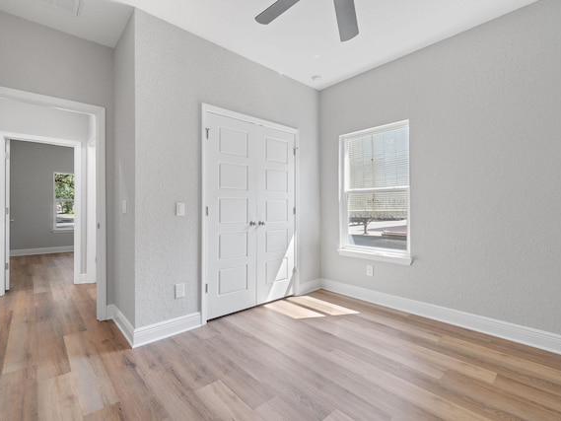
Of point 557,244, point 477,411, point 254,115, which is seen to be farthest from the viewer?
point 254,115

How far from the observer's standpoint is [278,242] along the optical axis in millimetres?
3520

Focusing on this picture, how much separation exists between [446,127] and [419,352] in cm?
209

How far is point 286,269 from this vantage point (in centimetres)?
362

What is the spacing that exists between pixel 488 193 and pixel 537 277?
2.54ft

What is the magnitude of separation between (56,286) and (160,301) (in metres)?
2.73

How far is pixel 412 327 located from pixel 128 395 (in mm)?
2404

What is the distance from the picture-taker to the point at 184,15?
8.07 feet

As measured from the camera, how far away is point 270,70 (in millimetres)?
3432

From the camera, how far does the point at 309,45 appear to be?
2.93 m

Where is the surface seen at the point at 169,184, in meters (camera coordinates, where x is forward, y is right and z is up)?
(2.57, -1.01, 0.23)

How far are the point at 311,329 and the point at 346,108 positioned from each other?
2.70 meters

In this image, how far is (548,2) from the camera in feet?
7.54

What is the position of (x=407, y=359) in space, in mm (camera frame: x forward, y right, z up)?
(2170, 959, -1123)

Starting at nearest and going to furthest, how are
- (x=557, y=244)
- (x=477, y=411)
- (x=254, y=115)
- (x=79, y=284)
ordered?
1. (x=477, y=411)
2. (x=557, y=244)
3. (x=254, y=115)
4. (x=79, y=284)

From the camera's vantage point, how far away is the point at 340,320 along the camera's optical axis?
290 centimetres

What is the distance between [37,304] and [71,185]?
5.56 m

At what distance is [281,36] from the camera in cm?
278

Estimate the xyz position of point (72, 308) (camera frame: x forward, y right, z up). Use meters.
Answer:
(3.22, -2.37, -1.11)

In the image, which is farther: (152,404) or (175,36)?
(175,36)

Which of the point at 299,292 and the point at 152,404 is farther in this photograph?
the point at 299,292

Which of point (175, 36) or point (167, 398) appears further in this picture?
point (175, 36)

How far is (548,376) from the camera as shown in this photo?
1.97 meters
